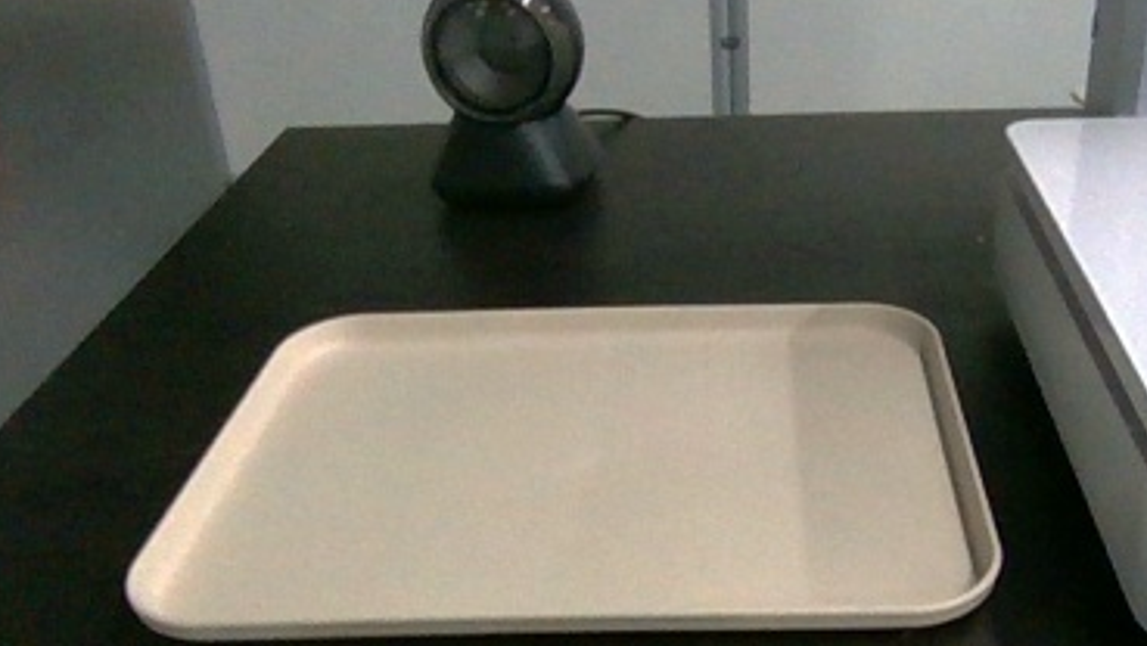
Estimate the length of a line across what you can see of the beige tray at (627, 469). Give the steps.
Real span ~ 30.1 cm
Opposite edges: (192, 478), (975, 463)
Span in pixels = sqrt((975 - 192)**2 + (478 - 463)**2) = 783 px
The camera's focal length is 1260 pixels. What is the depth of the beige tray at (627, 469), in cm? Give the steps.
Distance from the camera = focal length * real span / span in pixels = 1260 * 30.1 / 783 = 48.4 cm
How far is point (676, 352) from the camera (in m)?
0.574
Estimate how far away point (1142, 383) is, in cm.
38.1
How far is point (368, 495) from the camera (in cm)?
48.4
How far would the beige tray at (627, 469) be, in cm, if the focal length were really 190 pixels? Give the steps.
Distance from the camera = focal length * real span / span in pixels = 190 * 30.1 / 783 = 7.3 cm
